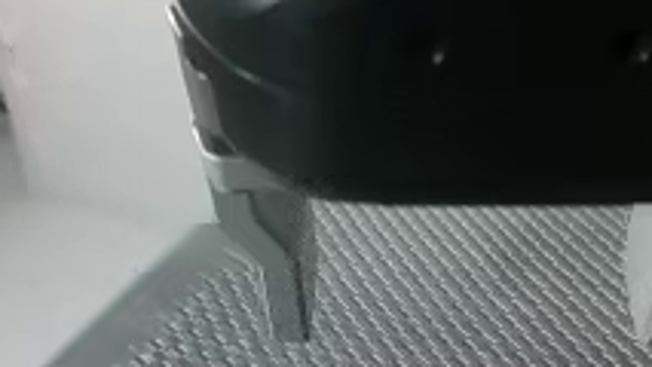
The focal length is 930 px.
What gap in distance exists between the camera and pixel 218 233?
2.724 feet

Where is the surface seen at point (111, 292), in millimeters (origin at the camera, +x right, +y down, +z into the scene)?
(-447, 229, 1981)

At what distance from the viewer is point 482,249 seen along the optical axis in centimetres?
79.1

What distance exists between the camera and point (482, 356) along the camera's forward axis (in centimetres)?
67.3

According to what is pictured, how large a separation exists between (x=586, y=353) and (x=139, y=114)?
4.898 ft

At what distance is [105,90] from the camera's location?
2.017m

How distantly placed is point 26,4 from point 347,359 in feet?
4.970

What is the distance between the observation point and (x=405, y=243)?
2.640 feet

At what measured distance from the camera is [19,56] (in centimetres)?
205.3

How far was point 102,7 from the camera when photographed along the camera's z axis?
1.910m

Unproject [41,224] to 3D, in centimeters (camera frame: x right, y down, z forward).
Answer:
(-65.3, 9.9, 221.6)

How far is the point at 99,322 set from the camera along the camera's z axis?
72.8 centimetres

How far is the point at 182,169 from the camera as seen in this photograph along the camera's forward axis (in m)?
2.058

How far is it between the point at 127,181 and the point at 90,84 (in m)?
0.235

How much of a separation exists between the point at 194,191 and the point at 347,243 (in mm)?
1303

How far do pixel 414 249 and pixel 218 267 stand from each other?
166mm

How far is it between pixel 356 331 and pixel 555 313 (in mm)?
157

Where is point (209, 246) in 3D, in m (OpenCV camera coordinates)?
(-0.100, 0.055, 0.814)
